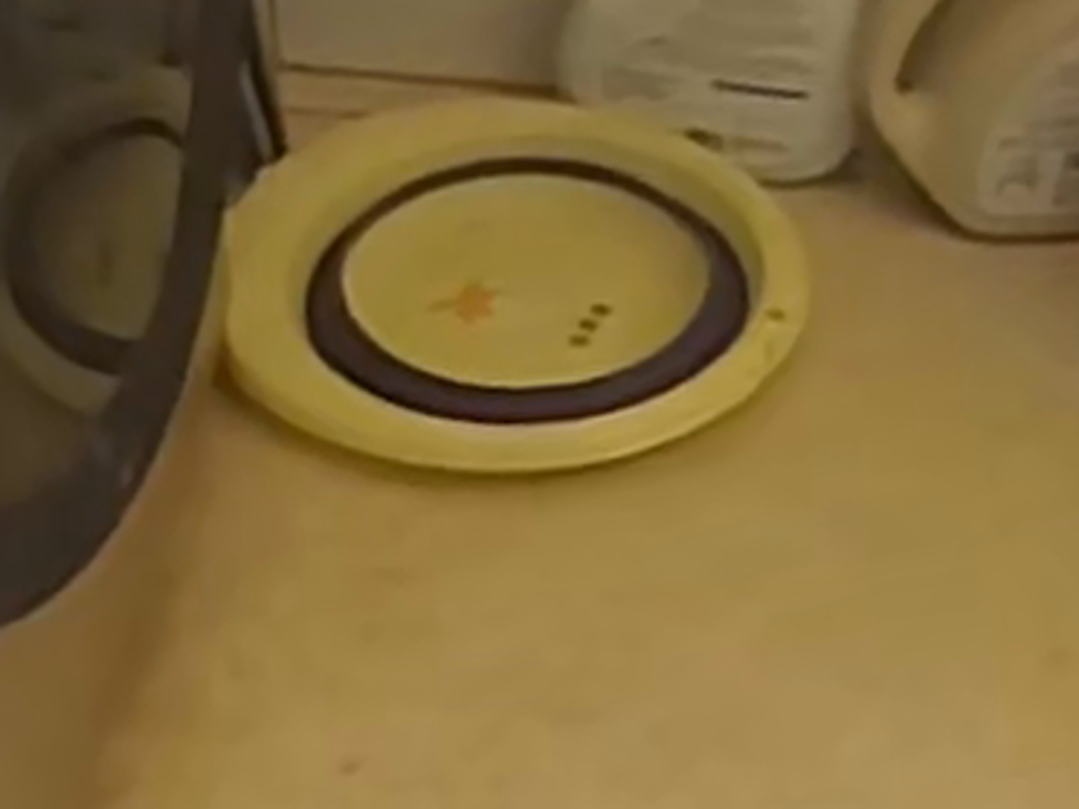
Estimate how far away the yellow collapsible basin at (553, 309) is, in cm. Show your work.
Opposite edges: (222, 294), (809, 290)
Actual size: about 32.0 cm
Size in pixels = sqrt((809 - 222)^2 + (294 - 290)^2) = 587 px
Focal length: about 2180 px
Depth = focal length * actual size / size in pixels = 2180 * 32.0 / 587 = 118.8 cm
